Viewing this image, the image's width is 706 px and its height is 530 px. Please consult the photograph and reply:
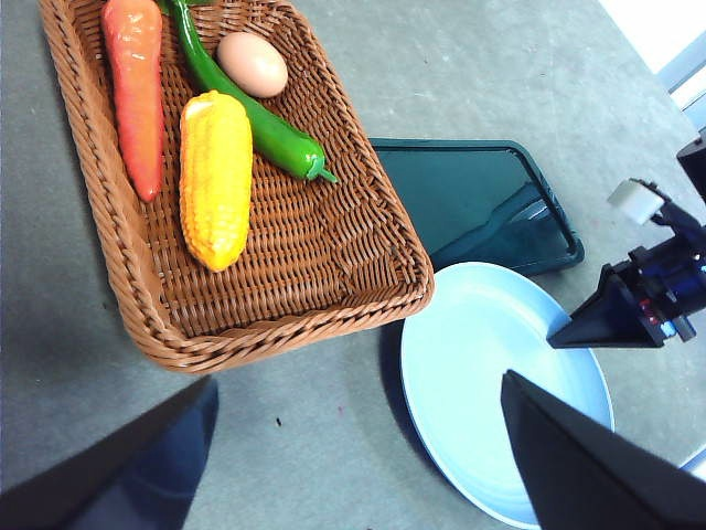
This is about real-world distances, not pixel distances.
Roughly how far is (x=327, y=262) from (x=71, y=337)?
6.76 inches

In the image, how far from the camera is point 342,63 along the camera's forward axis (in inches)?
20.78

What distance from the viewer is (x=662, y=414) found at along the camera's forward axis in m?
0.486

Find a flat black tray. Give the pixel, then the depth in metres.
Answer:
(475, 204), 0.507 metres

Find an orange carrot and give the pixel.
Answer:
(135, 95)

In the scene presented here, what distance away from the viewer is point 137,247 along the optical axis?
0.267 metres

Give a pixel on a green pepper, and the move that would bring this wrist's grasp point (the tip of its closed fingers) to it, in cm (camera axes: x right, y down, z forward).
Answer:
(255, 109), offset (-8.1, -14.7, 25.6)

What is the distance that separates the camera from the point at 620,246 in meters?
0.599

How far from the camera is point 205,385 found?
114mm

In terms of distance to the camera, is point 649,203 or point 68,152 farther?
point 649,203

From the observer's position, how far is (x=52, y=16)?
1.000 feet

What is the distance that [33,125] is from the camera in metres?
0.337

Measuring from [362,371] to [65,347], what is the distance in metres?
0.185

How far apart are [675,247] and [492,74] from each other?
0.377m

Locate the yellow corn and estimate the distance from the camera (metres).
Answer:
(215,177), 0.306 metres

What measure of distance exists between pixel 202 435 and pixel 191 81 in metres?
0.348

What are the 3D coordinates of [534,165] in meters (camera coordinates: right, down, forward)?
(0.202, -0.118, 0.587)

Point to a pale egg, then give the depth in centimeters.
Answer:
[250, 63], 39.1 centimeters

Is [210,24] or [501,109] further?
[501,109]

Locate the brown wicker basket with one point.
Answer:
[276,320]

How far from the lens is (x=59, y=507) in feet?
0.231

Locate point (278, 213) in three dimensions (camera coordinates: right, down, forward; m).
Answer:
(-0.062, -0.039, 0.375)

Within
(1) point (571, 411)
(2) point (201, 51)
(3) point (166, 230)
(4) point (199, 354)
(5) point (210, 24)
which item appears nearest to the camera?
(1) point (571, 411)
